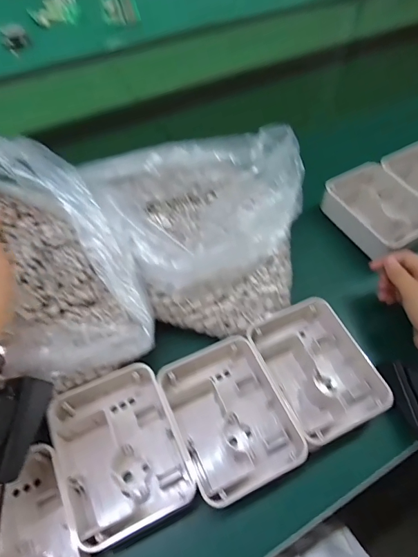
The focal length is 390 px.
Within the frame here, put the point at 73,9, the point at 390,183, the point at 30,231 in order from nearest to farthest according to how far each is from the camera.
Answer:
1. the point at 30,231
2. the point at 390,183
3. the point at 73,9

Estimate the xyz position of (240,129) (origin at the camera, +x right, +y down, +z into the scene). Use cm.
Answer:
(6.8, -31.2, 80.8)

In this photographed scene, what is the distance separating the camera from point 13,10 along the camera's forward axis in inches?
34.29

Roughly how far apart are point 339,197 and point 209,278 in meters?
0.231

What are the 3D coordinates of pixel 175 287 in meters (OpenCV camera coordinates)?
(-0.033, 0.009, 0.387)

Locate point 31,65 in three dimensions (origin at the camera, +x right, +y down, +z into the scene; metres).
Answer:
(-0.346, -0.419, 0.774)

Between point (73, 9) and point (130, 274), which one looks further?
point (73, 9)

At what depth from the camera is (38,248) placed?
42.2cm

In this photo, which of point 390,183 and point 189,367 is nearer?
point 189,367

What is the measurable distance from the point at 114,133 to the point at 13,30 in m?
0.262

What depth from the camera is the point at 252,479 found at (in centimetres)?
34.5

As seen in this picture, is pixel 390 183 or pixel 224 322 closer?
pixel 224 322

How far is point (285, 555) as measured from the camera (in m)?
0.403

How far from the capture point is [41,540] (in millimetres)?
329

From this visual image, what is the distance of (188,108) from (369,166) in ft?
1.402

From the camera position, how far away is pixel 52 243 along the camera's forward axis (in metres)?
0.411

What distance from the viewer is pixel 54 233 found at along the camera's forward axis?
0.415 meters

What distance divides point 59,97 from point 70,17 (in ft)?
0.619

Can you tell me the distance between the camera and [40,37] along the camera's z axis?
2.581ft

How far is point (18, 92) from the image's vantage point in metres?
0.781

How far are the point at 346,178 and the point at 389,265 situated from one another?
15.9cm

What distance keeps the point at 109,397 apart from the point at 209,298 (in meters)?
0.139

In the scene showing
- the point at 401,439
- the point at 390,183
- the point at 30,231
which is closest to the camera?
the point at 401,439
